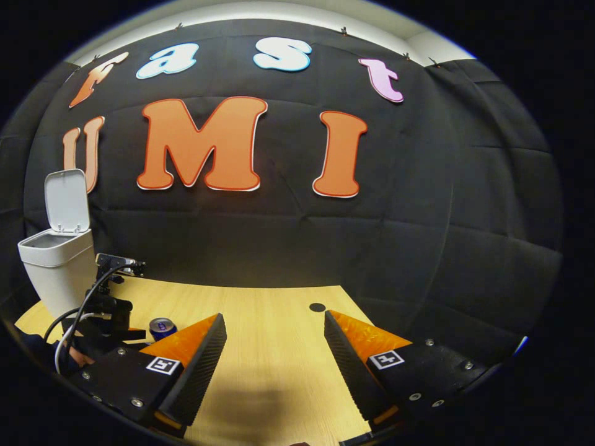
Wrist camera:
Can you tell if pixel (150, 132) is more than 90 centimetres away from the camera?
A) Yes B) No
B)
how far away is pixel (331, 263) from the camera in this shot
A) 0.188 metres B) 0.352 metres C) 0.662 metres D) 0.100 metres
C)
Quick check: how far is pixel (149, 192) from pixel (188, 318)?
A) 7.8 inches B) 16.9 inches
B)
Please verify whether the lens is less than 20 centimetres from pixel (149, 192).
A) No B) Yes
A)
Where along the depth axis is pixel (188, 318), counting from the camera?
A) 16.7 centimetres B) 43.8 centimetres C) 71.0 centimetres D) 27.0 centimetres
B)
